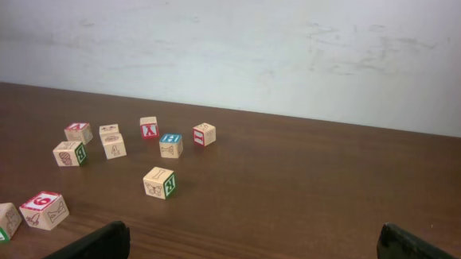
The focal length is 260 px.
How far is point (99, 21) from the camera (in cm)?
61.6
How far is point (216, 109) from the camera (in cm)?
65.2
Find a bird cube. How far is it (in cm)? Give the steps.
Location: (44, 212)
Edges: (35, 196), (55, 225)
Apparent span = sqrt((55 - 35)^2 + (225 - 196)^2) = 35 px
Real span ≈ 4.1 cm
Depth = focal length * real span / apparent span = 260 * 4.1 / 35 = 30.5 cm
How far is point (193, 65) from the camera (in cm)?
62.7
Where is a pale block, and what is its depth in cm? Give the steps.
Location: (69, 152)
Edges: (69, 141), (70, 166)
Apparent span = sqrt((70 - 69)^2 + (166 - 141)^2) = 25 px
Real span ≈ 3.9 cm
Depth = focal length * real span / apparent span = 260 * 3.9 / 25 = 40.6 cm
